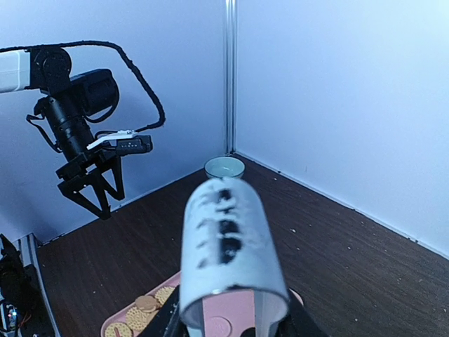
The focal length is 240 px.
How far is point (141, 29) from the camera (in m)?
0.497
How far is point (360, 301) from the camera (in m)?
0.353
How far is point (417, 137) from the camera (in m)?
0.419
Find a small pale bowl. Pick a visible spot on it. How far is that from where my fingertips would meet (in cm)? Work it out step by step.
Where the fingertips would meet: at (231, 294), depth: about 9.2 cm
Small pale bowl: at (220, 166), depth: about 69.4 cm
Forward = object depth - fingertip depth = 69.4 - 9.2 = 60.2 cm
Right of the fingertips: about -2.3 cm
Down from the fingertips: about -5.5 cm
Total distance = sqrt(forward^2 + right^2 + down^2) = sqrt(60.2^2 + (-2.3)^2 + (-5.5)^2) = 60.5 cm
